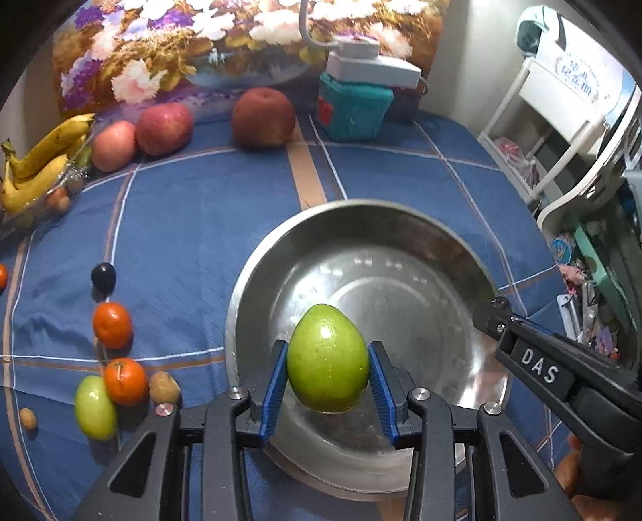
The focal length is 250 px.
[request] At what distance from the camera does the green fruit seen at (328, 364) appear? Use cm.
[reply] 9.5 centimetres
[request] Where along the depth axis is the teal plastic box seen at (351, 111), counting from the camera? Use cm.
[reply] 24.3 centimetres
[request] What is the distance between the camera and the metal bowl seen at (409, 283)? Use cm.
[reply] 21.5 centimetres
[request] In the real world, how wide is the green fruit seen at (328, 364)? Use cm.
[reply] 3.6 centimetres
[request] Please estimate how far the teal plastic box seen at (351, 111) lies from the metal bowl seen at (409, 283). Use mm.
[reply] 212 millimetres
